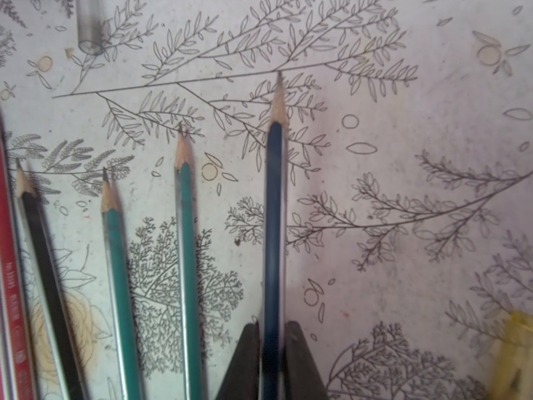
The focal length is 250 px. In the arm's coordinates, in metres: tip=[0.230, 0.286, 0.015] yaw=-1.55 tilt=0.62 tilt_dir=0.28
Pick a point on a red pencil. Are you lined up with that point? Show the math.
Red pencil: pixel (2, 209)
Spot straight below the gripper: (271, 341)
Offset right in the picture ≈ -0.132 m
Offset up in the picture ≈ 0.048 m
Picture right, in the arm's axes = (cos(yaw), sin(yaw)) = (cos(-1.55), sin(-1.55)) = (0.021, -1.000)
Picture up, in the arm's axes = (-sin(yaw), cos(yaw)) = (1.000, 0.021)
Move = offset right × picture right + offset up × picture up = -0.132 × (0.021, -1.000) + 0.048 × (1.000, 0.021) = (0.045, 0.133) m
New position = tip + move = (0.230, 0.286) + (0.045, 0.133) = (0.275, 0.419) m
Length of the move = √(0.045² + 0.133²) = 0.140 m
Lined up (within 0.02 m)? 0.140 ≥ 0.02, so no
